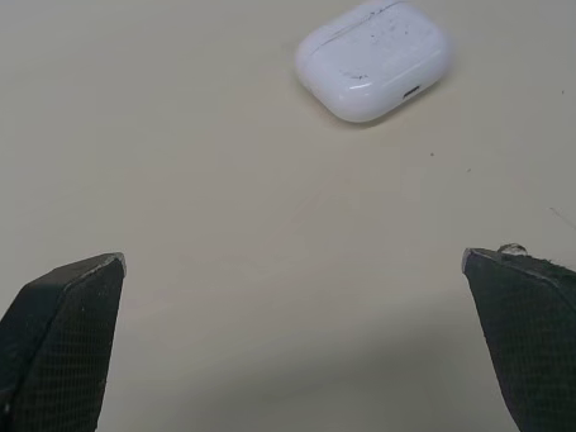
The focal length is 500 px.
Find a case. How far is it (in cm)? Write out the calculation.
Pixel: (372, 56)
Edges: (314, 96), (429, 20)
Apparent size = √((429 − 314)² + (96 − 20)²) = 138 px
Physical size ≈ 4.6 cm
Depth = focal length × physical size ÷ apparent size = 500 × 4.6 ÷ 138 = 16.7 cm
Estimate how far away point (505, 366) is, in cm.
8.6
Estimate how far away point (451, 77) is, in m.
0.17
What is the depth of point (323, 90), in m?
0.16
